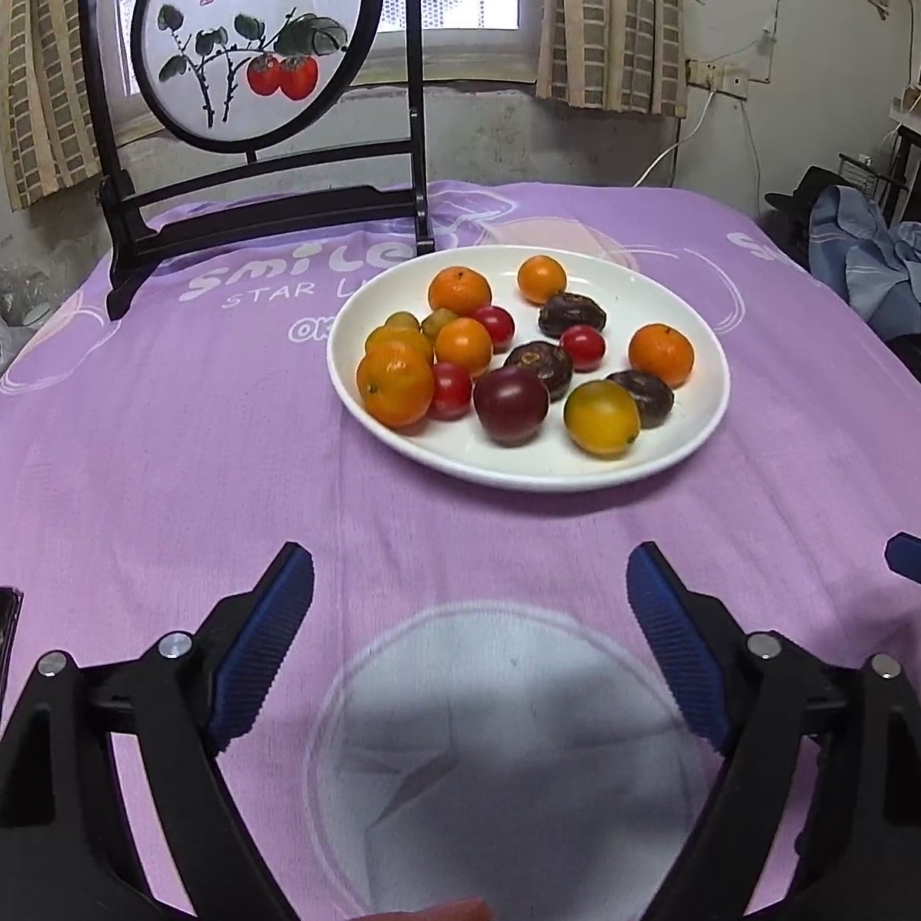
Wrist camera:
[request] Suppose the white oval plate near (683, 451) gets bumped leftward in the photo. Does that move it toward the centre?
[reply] yes
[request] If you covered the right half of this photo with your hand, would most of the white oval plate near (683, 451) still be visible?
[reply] no
